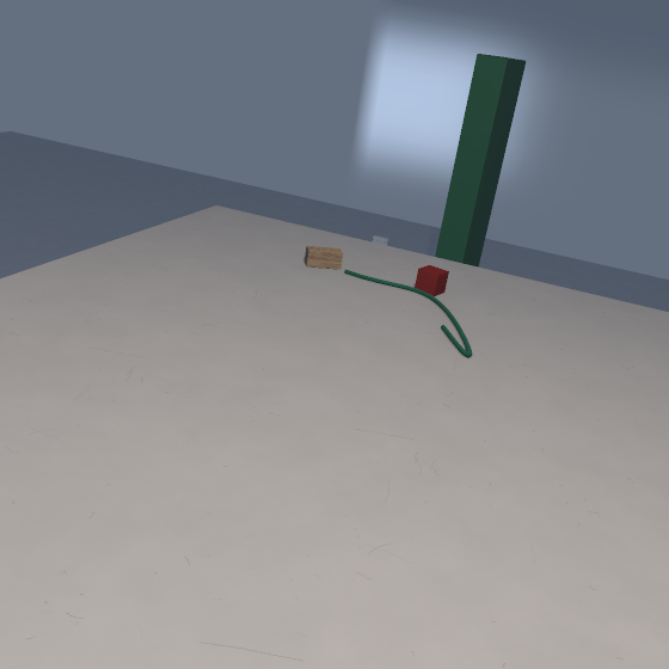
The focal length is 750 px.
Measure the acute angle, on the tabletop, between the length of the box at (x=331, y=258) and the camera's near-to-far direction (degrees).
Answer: 75
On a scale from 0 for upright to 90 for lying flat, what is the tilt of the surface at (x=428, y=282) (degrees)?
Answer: 0
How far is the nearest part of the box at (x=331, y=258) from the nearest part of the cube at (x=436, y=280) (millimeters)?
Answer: 124
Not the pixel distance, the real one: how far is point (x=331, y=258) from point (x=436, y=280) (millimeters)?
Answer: 172
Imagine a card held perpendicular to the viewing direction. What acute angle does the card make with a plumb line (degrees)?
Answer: 22
